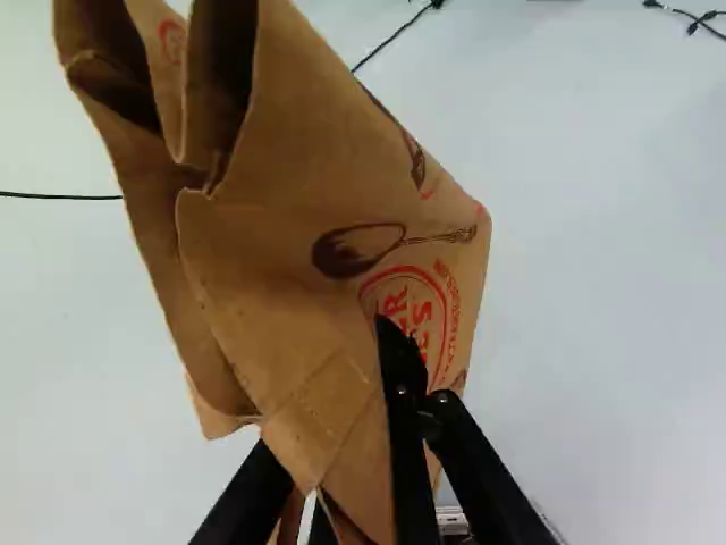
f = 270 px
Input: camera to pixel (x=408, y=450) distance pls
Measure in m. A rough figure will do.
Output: About 0.10 metres.
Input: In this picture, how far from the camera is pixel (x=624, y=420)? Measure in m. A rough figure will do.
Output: About 0.71 metres.
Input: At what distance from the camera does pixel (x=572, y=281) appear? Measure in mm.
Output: About 797 millimetres.
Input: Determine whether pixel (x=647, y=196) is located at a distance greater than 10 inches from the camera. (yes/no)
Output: Yes.
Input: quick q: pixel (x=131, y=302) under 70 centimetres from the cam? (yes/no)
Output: No.
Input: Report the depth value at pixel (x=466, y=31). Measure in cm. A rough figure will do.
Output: About 100 centimetres.
